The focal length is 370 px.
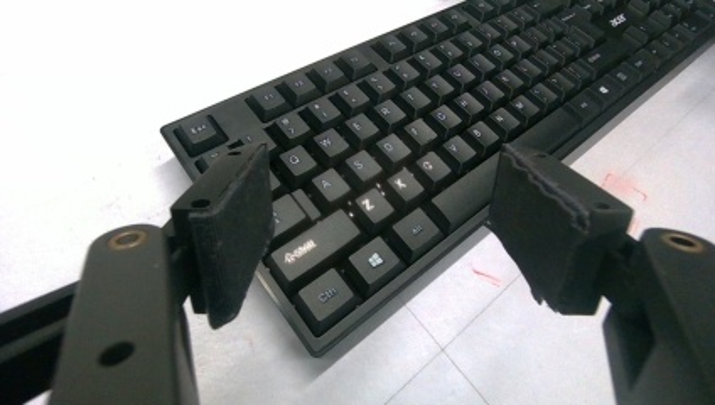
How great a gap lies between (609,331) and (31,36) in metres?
0.311

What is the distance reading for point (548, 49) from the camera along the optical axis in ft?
0.782

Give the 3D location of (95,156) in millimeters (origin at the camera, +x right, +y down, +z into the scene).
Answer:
(-129, -23, 179)

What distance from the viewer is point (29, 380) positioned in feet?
0.203

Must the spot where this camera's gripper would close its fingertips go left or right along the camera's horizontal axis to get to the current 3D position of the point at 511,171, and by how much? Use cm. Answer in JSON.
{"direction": "right", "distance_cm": 3.7}

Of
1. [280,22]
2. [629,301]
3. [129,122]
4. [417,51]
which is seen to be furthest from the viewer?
[280,22]

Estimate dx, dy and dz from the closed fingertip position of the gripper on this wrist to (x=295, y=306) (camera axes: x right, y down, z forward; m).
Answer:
(-0.028, 0.044, 0.032)

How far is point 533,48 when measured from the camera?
239mm

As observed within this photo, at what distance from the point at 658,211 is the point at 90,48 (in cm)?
34.3

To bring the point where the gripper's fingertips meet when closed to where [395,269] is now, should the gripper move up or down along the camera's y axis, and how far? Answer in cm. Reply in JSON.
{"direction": "down", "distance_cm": 3.2}

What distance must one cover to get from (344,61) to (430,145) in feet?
0.232

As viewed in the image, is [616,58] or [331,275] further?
[616,58]

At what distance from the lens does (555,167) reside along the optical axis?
9.2 centimetres

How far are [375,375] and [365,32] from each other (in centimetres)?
22.0

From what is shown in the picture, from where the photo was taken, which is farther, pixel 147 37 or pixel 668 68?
pixel 668 68

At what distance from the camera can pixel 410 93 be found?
7.81 inches

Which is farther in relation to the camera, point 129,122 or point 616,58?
point 616,58

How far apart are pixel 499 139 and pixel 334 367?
13.8 cm

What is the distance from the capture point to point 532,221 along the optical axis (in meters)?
0.091

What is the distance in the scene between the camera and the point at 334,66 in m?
0.203

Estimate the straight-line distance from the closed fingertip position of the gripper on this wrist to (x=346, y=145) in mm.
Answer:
71

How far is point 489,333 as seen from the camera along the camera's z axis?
157 mm

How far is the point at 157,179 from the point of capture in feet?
0.580

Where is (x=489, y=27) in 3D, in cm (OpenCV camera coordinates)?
(8.7, -11.5, 24.0)

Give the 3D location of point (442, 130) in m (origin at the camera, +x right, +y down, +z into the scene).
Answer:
(0.044, -0.037, 0.190)

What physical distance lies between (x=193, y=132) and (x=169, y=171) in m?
0.027

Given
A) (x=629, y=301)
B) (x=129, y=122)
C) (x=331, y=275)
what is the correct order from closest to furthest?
(x=629, y=301), (x=331, y=275), (x=129, y=122)
